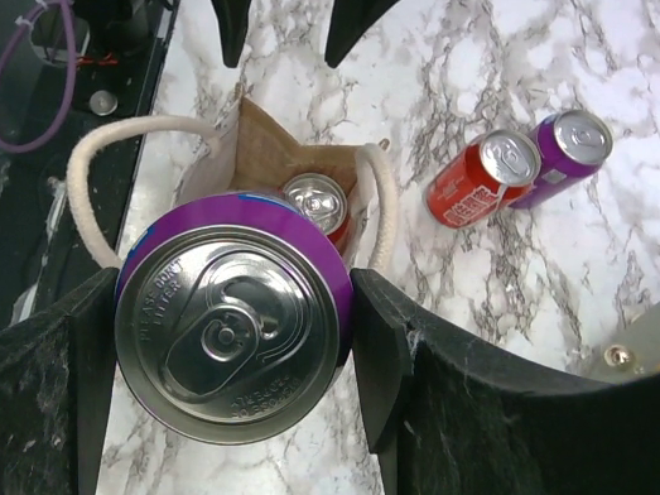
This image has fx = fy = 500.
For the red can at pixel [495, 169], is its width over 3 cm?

Yes.

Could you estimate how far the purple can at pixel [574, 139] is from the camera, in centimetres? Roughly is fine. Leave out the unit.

44

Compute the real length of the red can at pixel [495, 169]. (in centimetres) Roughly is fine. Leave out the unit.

12

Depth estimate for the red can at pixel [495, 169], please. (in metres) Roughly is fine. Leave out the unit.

0.42

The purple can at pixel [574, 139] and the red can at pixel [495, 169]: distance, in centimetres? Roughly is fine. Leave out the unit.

9

